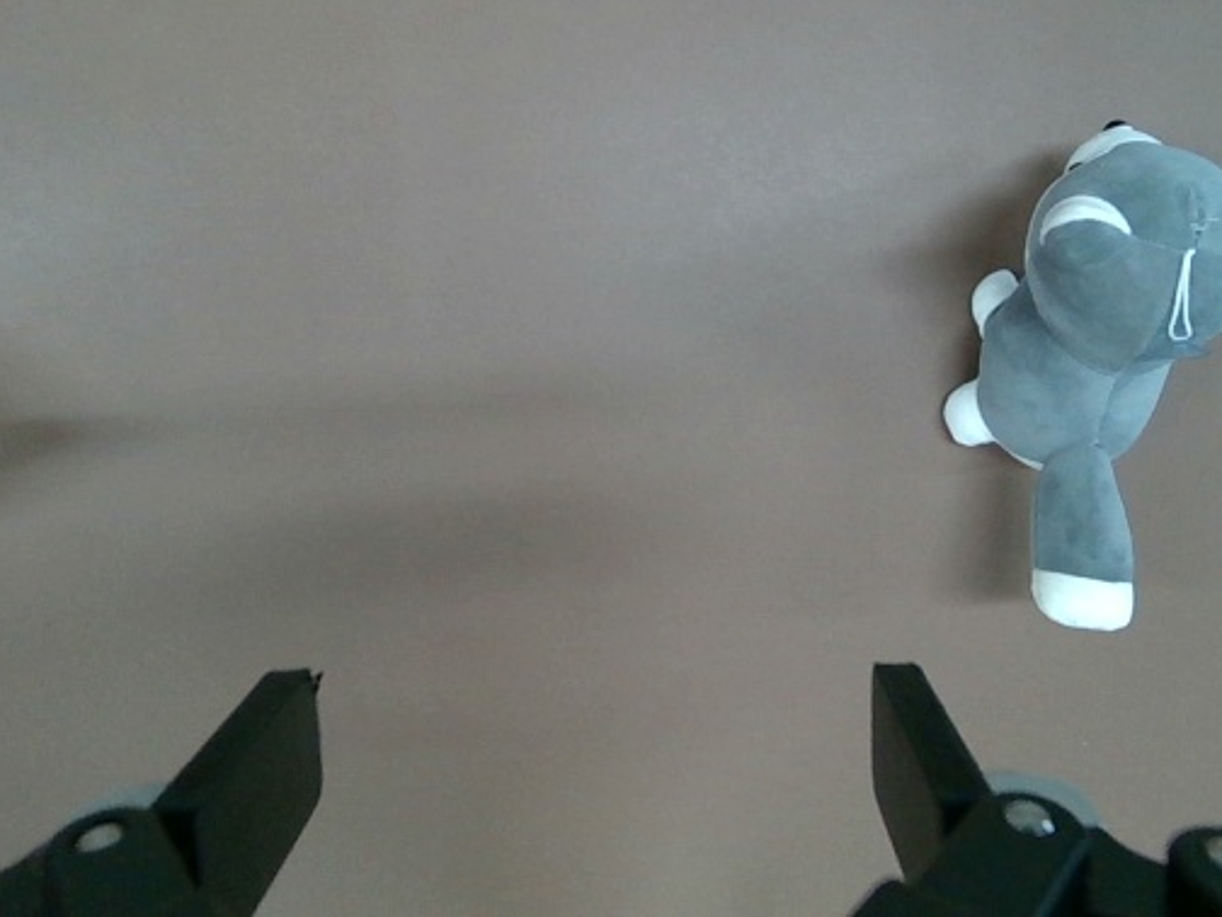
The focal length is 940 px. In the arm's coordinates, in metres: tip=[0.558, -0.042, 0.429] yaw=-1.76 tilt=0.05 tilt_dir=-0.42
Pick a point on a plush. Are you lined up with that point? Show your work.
Plush: pixel (1150, 251)
Spot straight below the gripper: (627, 385)
Error right in the image ≈ 0.254 m
Error up in the image ≈ 0.078 m
Image right, in the arm's axes = (cos(yaw), sin(yaw)) = (cos(-1.76), sin(-1.76)) = (-0.188, -0.982)
Image up, in the arm's axes = (-sin(yaw), cos(yaw)) = (0.982, -0.188)
Move = error right * image right + error up * image up = 0.254 * (-0.188, -0.982) + 0.078 * (0.982, -0.188) = (0.029, -0.264) m
Goal = tip + move = (0.558, -0.042) + (0.029, -0.264) = (0.587, -0.306) m
Length of the move = sqrt(0.029^2 + (-0.264)^2) = 0.266 m
Lined up (within 0.02 m)? 0.266 >= 0.02, so no
